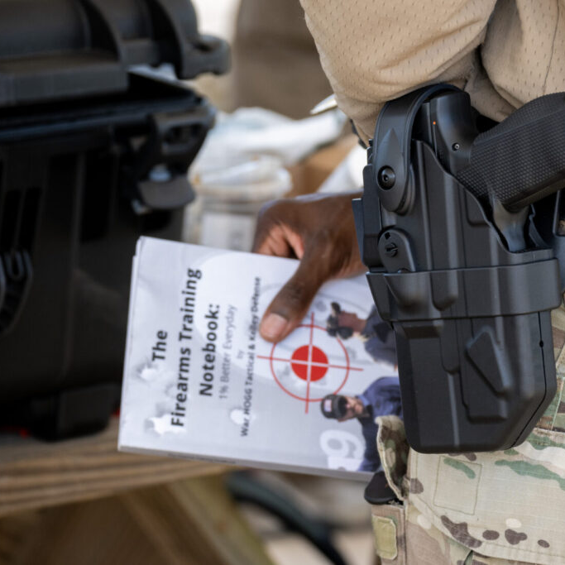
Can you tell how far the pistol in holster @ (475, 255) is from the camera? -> Depth: 84.2 cm.
